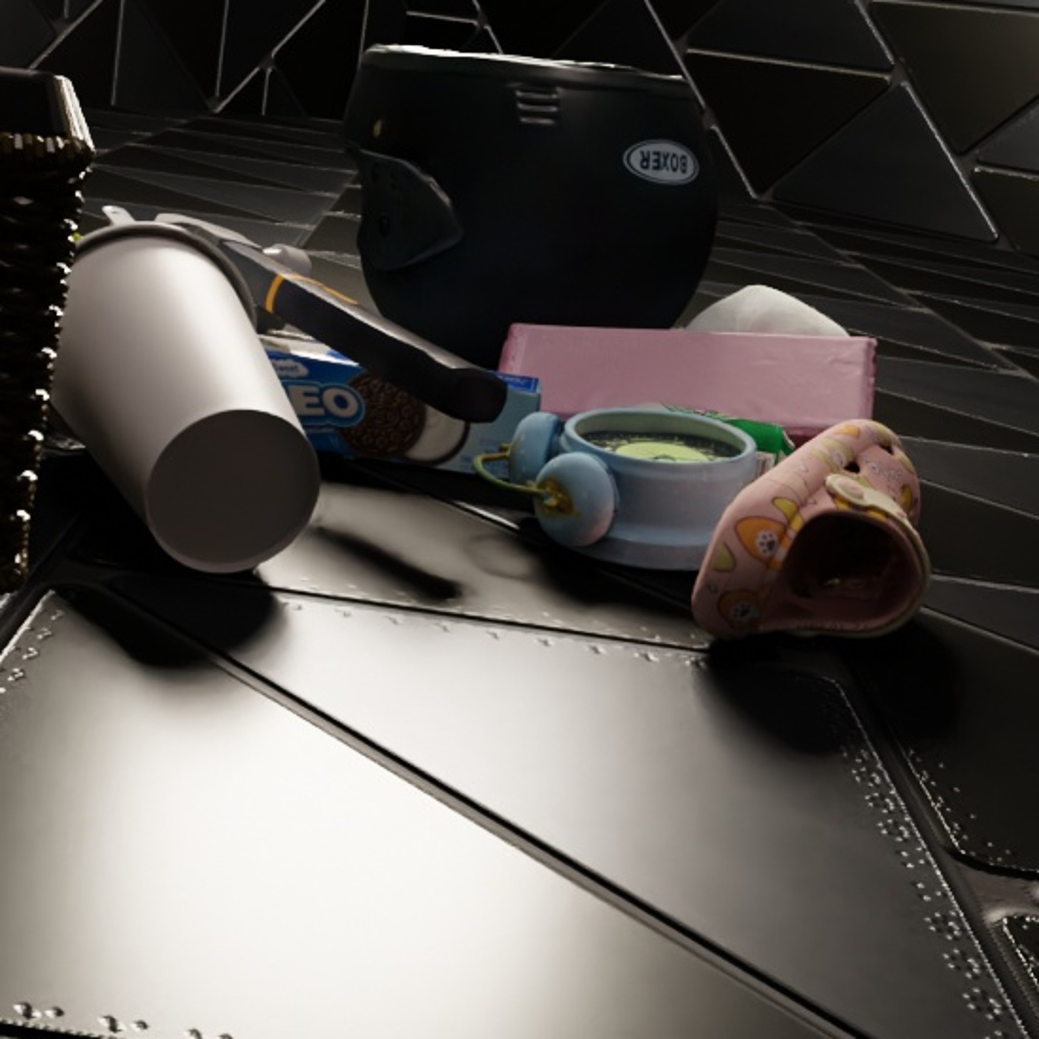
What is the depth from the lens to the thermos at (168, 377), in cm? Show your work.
Edge pixels: (98, 229), (252, 569)
Actual size across the line of sight ≈ 18.7 cm
Size in the image = sqrt((252 - 98)^2 + (569 - 229)^2) = 373 px
Focal length ≈ 1730 px
Distance = focal length * actual size / size in the image = 1730 * 18.7 / 373 = 86.7 cm
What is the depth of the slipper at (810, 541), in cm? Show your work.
Edge pixels: (697, 572), (930, 572)
Actual size across the line of sight ≈ 10.9 cm
Size in the image = 930 - 697 = 233 px
Distance = focal length * actual size / size in the image = 1730 * 10.9 / 233 = 80.9 cm
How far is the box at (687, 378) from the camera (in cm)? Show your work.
Edge pixels: (498, 371), (873, 387)
Actual size across the line of sight ≈ 23.4 cm
Size in the image = sqrt((873 - 498)^2 + (387 - 371)^2) = 375 px
Distance = focal length * actual size / size in the image = 1730 * 23.4 / 375 = 108.0 cm
